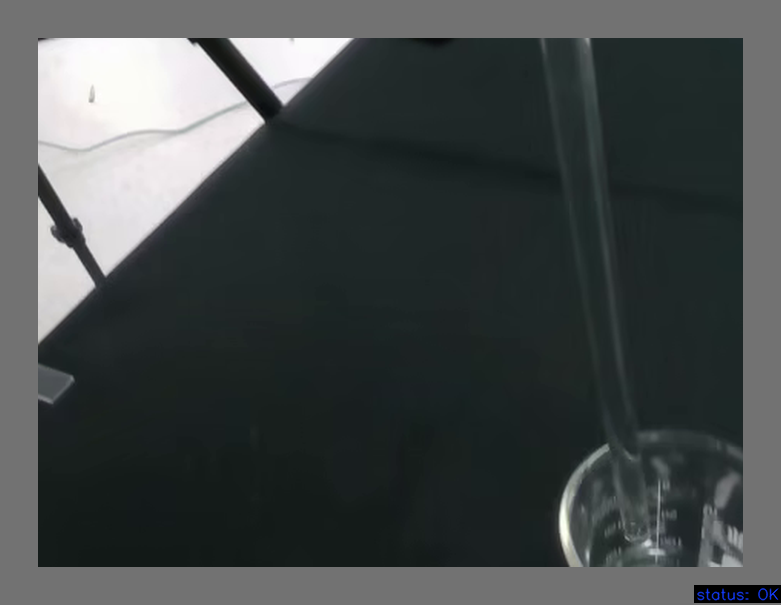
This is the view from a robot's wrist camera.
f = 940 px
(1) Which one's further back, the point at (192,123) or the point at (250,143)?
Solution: the point at (192,123)
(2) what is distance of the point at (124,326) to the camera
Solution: ~51.6 centimeters
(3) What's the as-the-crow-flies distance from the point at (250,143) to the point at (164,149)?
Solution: ~148.3 centimeters
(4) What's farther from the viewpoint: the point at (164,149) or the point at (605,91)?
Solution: the point at (164,149)
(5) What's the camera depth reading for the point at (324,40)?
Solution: ~230.3 centimeters
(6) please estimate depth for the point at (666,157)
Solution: ~54.1 centimeters
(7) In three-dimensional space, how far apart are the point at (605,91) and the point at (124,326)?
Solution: ~33.0 centimeters
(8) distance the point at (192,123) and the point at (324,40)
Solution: ~43.3 centimeters
